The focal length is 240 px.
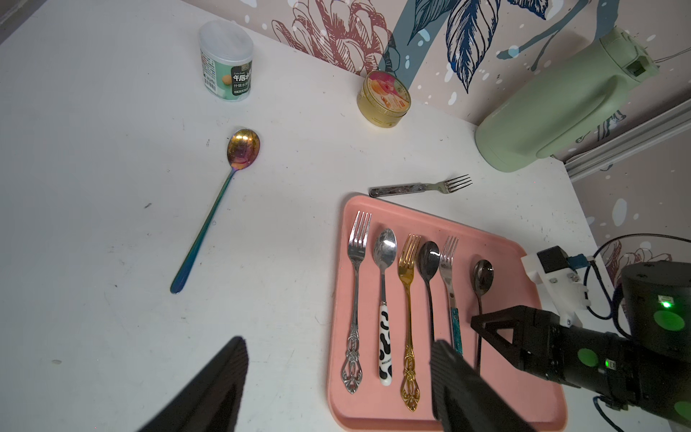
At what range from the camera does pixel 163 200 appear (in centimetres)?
28.5

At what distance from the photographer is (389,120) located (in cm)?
45.9

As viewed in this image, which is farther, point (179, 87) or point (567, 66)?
point (567, 66)

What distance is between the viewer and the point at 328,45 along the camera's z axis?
483 millimetres

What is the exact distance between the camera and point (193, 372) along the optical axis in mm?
236

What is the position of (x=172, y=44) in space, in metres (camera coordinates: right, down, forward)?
(-0.261, -0.242, 0.374)

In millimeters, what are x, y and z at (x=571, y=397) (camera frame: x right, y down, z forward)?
(370, 280, 389)

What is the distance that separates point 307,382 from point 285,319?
67mm

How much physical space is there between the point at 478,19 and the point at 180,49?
1.720 feet

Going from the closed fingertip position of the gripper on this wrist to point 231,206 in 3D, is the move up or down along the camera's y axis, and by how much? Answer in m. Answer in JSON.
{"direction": "up", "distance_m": 0.056}

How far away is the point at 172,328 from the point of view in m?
0.243

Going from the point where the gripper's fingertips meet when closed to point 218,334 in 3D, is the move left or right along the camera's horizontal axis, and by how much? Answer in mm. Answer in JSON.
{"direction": "left", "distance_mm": 129}

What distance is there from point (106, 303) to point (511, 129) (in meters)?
0.666

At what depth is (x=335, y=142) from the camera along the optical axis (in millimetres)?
417

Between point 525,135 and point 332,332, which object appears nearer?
point 332,332

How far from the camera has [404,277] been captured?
0.356m

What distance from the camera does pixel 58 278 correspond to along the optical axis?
0.743 feet

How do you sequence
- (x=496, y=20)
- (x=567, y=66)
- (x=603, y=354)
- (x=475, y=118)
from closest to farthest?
1. (x=603, y=354)
2. (x=567, y=66)
3. (x=496, y=20)
4. (x=475, y=118)

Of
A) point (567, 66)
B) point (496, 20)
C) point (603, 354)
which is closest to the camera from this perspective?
point (603, 354)

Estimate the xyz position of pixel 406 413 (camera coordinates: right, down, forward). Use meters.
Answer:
(0.078, 0.225, 0.288)

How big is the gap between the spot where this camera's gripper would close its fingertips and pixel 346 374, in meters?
0.222

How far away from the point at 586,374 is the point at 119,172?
542mm

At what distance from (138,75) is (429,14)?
48.6 cm

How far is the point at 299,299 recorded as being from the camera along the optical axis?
0.297m

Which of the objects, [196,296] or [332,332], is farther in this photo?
[332,332]

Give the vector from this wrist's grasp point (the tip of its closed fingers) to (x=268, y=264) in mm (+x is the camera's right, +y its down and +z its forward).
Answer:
(-90, 11, 204)

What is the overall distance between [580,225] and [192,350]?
832 millimetres
